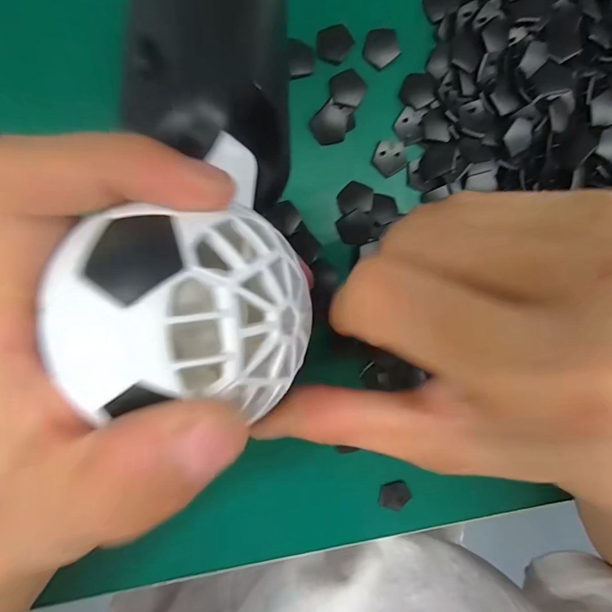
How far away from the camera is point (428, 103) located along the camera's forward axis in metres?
0.191

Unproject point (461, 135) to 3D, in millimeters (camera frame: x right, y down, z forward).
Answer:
(85, -93, 190)

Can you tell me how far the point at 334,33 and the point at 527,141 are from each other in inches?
4.65

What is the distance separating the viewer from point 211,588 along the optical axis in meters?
0.257

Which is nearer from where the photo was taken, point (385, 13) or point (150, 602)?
point (385, 13)

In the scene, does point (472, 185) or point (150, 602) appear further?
point (150, 602)

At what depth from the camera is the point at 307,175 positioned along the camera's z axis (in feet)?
0.627

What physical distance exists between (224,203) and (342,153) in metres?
0.138

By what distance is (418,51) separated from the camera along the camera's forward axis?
7.47 inches

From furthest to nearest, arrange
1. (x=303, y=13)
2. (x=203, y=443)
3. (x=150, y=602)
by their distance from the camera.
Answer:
(x=150, y=602), (x=303, y=13), (x=203, y=443)

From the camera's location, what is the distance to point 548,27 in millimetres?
190

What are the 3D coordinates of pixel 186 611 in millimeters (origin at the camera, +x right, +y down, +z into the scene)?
(-82, 209, 238)

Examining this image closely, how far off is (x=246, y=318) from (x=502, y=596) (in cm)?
29.8

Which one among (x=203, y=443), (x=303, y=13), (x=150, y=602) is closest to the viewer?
(x=203, y=443)

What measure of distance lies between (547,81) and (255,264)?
0.693ft

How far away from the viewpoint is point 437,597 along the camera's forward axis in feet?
0.787

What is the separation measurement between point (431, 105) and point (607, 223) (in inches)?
5.73

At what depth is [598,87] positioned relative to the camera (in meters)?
0.194

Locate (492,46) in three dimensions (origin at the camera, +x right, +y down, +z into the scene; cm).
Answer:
(9.9, -13.8, 18.5)

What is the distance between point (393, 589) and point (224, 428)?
260 mm

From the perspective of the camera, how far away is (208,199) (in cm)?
7.2

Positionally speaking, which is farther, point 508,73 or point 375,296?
point 508,73

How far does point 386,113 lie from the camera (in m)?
0.192
